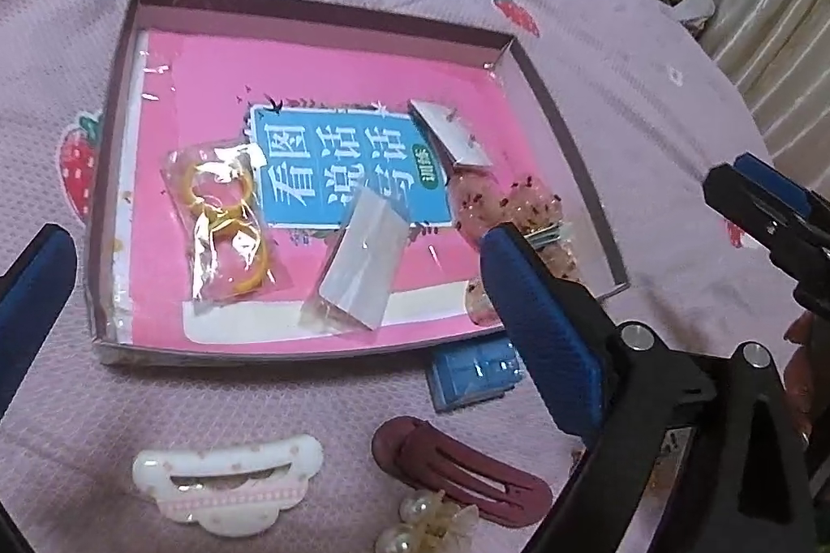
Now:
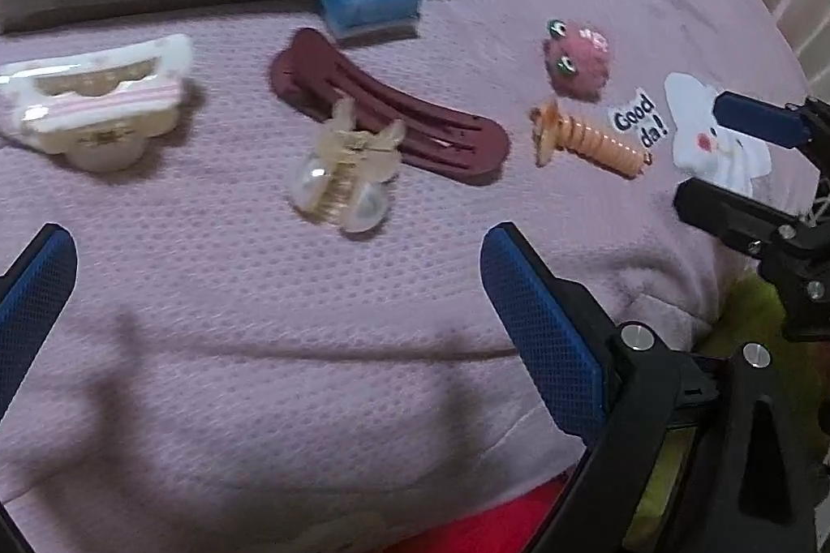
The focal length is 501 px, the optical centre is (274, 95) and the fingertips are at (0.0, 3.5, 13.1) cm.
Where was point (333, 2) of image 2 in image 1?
[445, 380]
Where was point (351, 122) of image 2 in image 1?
[440, 502]
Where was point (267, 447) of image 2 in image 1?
out of view
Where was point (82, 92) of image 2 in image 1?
[213, 485]
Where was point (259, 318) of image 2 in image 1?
out of view
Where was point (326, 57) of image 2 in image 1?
[430, 442]
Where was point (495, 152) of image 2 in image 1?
[539, 507]
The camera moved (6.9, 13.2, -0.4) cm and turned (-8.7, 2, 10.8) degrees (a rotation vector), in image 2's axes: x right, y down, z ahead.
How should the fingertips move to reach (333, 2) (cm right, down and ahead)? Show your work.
In image 1: (445, 380)
Lens distortion: too large to triangulate
Estimated depth ≈ 22.6 cm
Right of the camera = (x - centre x) × depth / focal length = (333 - 274) × 22.6 / 501 = 2.7 cm
Down from the camera = (y - centre y) × depth / focal length = (2 - 95) × 22.6 / 501 = -4.2 cm
Offset = (right, down, depth) - fingertips = (2.7, -4.2, 22.6) - (0.0, 3.5, 13.1) = (2.7, -7.7, 9.5) cm
Between the fingers? no
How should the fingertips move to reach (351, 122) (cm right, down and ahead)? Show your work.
In image 1: (440, 502)
Lens distortion: too large to triangulate
Estimated depth ≈ 18.8 cm
Right of the camera = (x - centre x) × depth / focal length = (351 - 274) × 18.8 / 501 = 2.9 cm
Down from the camera = (y - centre y) × depth / focal length = (122 - 95) × 18.8 / 501 = 1.0 cm
Offset = (right, down, depth) - fingertips = (2.9, 1.0, 18.8) - (0.0, 3.5, 13.1) = (2.9, -2.5, 5.7) cm
Between the fingers? no
